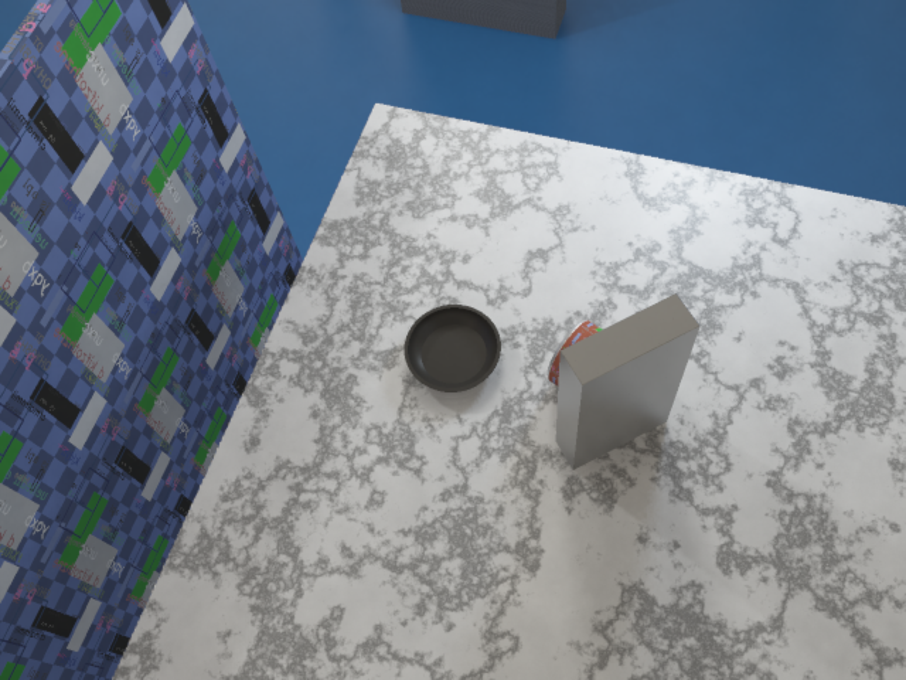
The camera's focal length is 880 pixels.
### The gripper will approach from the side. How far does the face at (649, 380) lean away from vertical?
0°.

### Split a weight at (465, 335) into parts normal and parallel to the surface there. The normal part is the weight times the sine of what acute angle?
89°.

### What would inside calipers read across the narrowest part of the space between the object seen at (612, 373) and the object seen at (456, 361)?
11 cm.

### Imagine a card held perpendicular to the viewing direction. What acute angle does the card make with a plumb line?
63°.

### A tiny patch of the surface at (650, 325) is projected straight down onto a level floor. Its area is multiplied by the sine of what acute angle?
90°.

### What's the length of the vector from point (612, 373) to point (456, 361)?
31 cm.

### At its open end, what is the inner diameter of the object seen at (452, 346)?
11 cm.

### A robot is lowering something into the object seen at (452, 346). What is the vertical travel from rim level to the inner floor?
2 cm.

